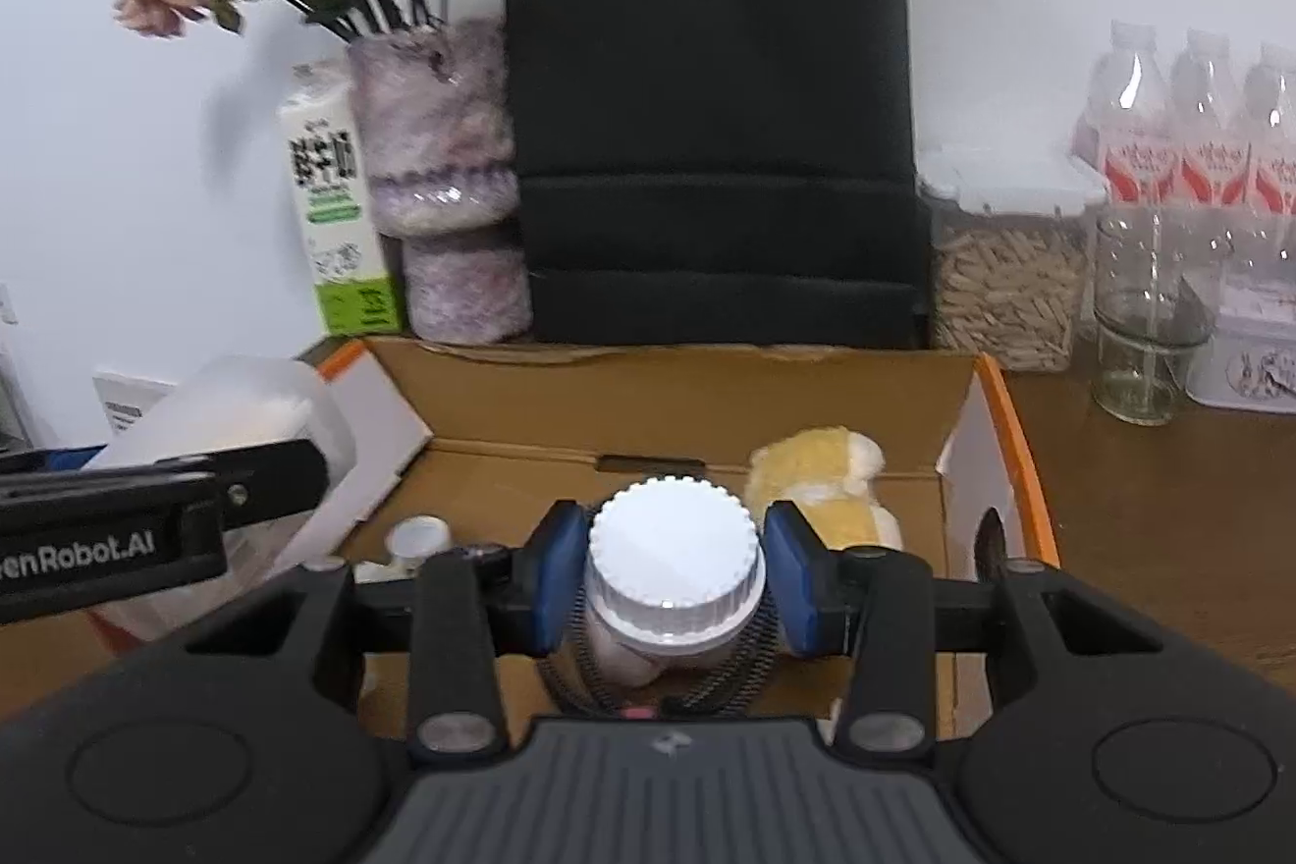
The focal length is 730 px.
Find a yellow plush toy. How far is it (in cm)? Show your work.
Position in the image: (823, 470)
Edge pixels: (743, 489), (874, 487)
Size in the image = √((874 - 743)² + (489 - 487)²) = 131 px
Real size ≈ 5.2 cm
Depth = focal length · real size / size in the image = 730 · 5.2 / 131 = 29.0 cm
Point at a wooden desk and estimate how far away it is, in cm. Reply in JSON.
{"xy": [1263, 541], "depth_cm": 26.2}
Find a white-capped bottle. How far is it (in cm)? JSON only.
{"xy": [674, 559], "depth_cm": 13.6}
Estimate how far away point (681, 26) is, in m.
0.40
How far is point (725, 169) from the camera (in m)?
0.43
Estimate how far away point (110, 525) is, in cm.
9.7
